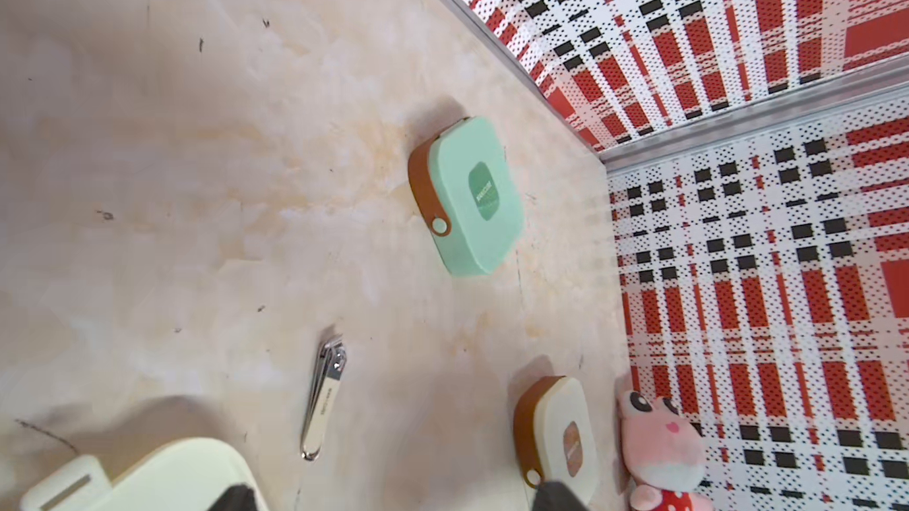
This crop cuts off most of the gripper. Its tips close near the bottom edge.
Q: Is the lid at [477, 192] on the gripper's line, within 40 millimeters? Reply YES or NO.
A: NO
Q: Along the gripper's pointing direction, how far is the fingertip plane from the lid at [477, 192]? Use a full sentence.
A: Looking down the gripper's axis, the fingertips are behind the lid at [477, 192] by 269 millimeters.
